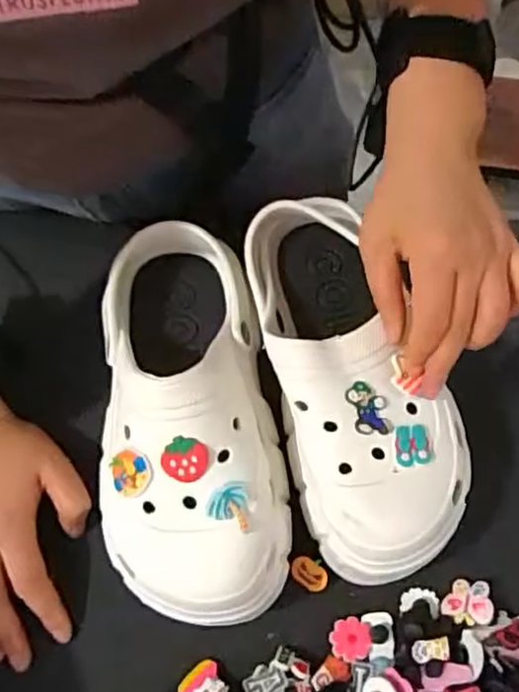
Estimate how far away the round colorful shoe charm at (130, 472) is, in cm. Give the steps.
Opposite edges: (128, 448), (128, 497)
Actual span ≈ 2.7 cm
Span in pixels = 497 - 448 = 49 px
Focal length ≈ 650 px
Depth = focal length · actual span / span in pixels = 650 · 2.7 / 49 = 35.8 cm
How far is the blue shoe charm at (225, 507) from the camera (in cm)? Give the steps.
Opposite edges: (240, 482), (241, 530)
Actual span ≈ 2.7 cm
Span in pixels = √((241 - 240)² + (530 - 482)²) = 48 px
Depth = focal length · actual span / span in pixels = 650 · 2.7 / 48 = 36.6 cm
